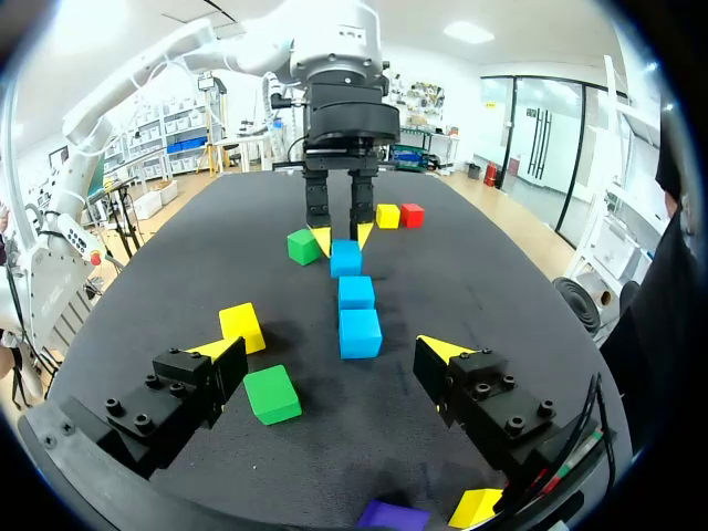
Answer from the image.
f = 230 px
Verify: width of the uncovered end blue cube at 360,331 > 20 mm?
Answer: yep
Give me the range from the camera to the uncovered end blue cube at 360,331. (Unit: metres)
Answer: Around 0.168 m.
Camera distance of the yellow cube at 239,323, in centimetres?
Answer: I'd say 16.5 cm.
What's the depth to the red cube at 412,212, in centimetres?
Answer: 36.0 cm or so.
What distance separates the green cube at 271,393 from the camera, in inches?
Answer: Around 4.8 in.
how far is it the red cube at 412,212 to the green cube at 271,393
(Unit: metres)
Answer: Close to 0.325 m.
